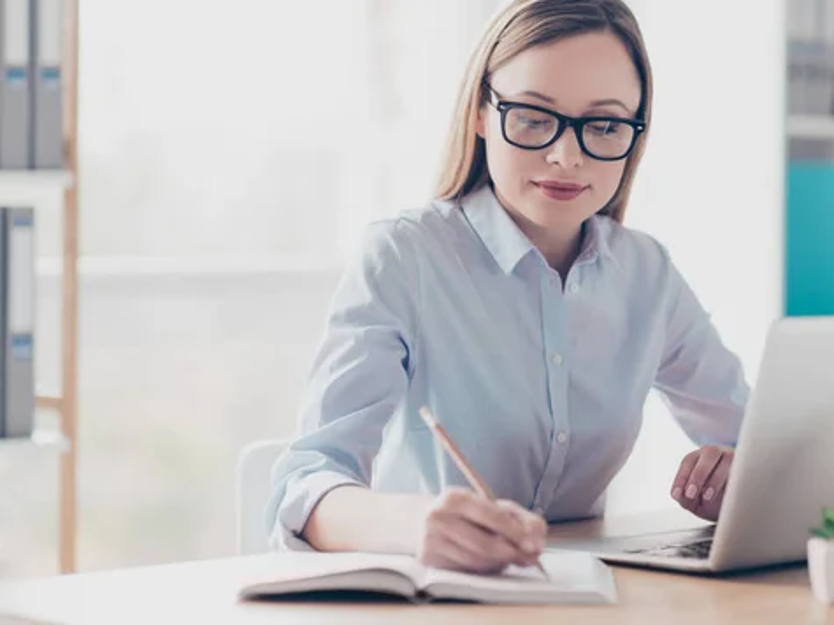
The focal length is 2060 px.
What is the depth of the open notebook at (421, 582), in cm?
165.2
